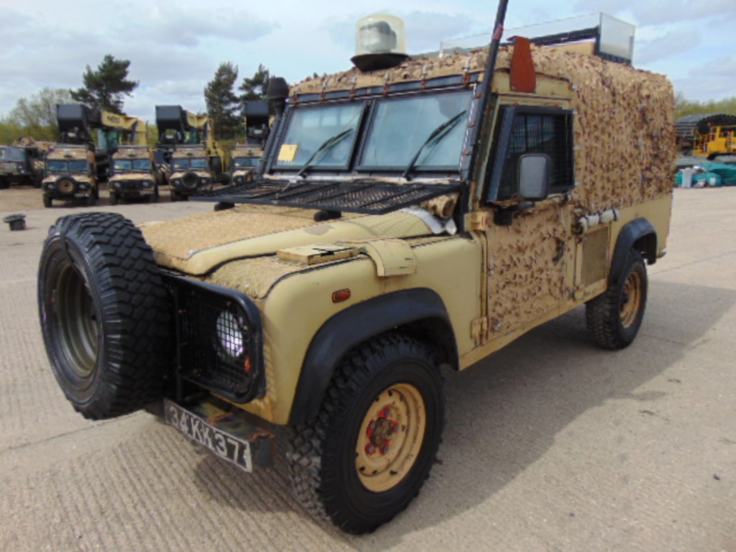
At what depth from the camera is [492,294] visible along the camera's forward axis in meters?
3.41

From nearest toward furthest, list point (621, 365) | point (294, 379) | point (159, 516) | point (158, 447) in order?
point (294, 379)
point (159, 516)
point (158, 447)
point (621, 365)

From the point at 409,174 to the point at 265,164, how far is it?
4.69ft

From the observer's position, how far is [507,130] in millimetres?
3395

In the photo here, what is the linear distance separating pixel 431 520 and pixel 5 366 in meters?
3.89

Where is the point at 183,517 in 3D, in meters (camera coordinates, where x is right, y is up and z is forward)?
(-0.92, -1.21, 2.89)

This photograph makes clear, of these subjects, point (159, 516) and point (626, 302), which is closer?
point (159, 516)

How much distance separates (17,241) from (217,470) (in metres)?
10.6

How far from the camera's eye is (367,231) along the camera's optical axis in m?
3.01

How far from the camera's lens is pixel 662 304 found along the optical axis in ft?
21.5

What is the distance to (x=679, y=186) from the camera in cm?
2520

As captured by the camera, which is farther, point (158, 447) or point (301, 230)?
point (158, 447)

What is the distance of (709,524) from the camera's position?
109 inches

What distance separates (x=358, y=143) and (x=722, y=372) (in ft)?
11.1

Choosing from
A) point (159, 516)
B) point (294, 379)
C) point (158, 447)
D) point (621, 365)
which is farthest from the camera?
point (621, 365)

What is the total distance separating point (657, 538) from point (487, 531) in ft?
2.55

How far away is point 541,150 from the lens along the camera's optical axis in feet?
12.4

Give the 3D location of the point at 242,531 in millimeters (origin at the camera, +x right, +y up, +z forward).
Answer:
(-601, -1230, 2777)

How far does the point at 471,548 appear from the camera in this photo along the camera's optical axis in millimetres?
2633

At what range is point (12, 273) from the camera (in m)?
8.40

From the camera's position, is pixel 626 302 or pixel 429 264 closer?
pixel 429 264

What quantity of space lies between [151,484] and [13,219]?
12.7 metres

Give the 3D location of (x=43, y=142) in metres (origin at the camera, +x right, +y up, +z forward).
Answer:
(-17.89, 7.34, 31.86)
